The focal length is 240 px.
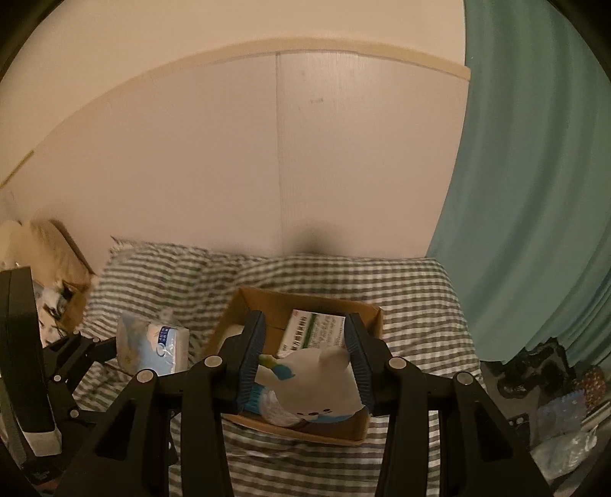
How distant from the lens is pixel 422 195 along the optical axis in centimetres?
39.1

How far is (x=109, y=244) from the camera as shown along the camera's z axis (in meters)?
0.52

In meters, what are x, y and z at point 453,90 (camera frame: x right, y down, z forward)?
(0.238, -0.268, 0.254)

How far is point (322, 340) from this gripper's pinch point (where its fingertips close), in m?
0.16

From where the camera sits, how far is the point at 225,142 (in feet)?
1.18

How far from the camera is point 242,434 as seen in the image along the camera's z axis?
240 millimetres

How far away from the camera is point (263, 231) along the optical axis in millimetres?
477

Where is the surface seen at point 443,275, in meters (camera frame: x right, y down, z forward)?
(0.291, 0.043, 0.436)

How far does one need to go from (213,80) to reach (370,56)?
250 mm

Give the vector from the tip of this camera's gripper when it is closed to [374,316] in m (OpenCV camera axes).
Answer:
(0.090, 0.045, 0.171)

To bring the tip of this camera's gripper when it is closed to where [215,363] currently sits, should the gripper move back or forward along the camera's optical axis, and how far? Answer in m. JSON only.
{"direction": "back", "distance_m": 0.056}

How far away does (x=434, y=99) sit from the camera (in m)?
0.27

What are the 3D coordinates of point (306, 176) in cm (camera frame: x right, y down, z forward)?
(0.0, -13.6, 39.5)

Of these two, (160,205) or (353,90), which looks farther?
(160,205)

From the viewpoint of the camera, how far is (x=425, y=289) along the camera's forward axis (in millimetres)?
405

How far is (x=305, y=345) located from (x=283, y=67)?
39.4 centimetres

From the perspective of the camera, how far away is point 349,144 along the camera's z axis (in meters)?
0.35

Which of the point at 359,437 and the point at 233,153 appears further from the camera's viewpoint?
the point at 233,153

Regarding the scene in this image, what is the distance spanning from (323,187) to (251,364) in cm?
36.3

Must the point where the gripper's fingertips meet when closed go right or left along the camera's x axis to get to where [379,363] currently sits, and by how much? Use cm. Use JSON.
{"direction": "right", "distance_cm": 2.5}

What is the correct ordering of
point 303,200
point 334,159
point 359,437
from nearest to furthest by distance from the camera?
point 359,437 < point 334,159 < point 303,200

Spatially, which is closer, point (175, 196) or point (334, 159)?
point (334, 159)

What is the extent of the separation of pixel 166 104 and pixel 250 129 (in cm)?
17.8

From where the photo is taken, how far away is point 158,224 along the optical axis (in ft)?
1.60

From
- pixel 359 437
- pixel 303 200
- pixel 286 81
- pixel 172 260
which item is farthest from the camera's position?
pixel 172 260

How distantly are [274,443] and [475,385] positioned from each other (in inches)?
11.48

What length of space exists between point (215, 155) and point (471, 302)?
0.85 meters
